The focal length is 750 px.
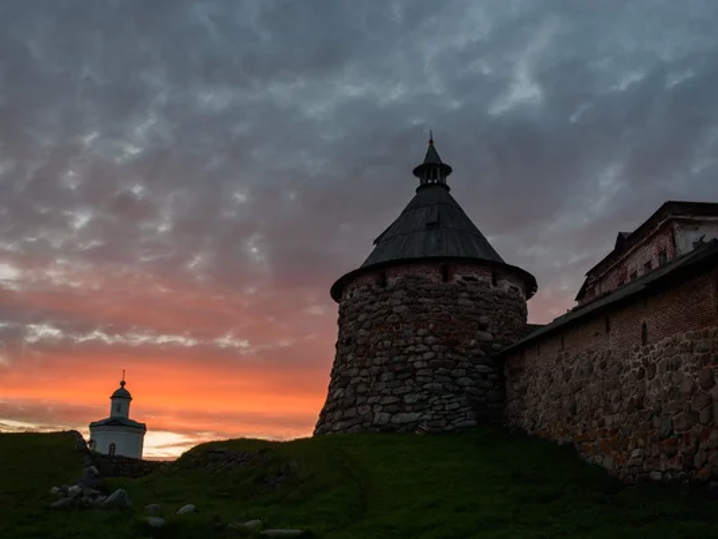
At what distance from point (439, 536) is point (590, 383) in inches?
242

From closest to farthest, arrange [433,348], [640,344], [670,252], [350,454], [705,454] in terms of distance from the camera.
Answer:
[705,454], [640,344], [350,454], [433,348], [670,252]

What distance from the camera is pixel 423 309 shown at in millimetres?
21882

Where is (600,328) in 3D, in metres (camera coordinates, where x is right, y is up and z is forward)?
(5.08, -1.24, 15.71)

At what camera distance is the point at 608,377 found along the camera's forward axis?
15011mm

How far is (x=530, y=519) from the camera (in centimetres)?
1143

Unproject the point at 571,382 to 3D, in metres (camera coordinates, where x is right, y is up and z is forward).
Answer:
(4.73, -2.50, 16.58)

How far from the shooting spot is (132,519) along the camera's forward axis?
11.9 meters

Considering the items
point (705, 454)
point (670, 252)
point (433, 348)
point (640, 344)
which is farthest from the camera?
point (670, 252)

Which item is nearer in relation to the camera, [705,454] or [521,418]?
[705,454]

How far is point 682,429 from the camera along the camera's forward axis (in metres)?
12.3

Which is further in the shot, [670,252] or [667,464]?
[670,252]

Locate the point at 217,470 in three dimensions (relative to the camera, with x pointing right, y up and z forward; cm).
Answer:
(-315, -448, 1672)

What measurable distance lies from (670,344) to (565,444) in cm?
424

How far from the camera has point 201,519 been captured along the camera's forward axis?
1203cm

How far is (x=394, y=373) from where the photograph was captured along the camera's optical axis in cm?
2150

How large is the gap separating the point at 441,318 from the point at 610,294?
5.28 metres

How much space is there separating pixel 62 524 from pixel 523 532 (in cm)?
684

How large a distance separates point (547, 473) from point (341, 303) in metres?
11.2

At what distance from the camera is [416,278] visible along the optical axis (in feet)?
73.3

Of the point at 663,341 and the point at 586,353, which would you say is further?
the point at 586,353

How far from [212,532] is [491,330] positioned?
40.4ft

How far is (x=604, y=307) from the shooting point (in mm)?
15207
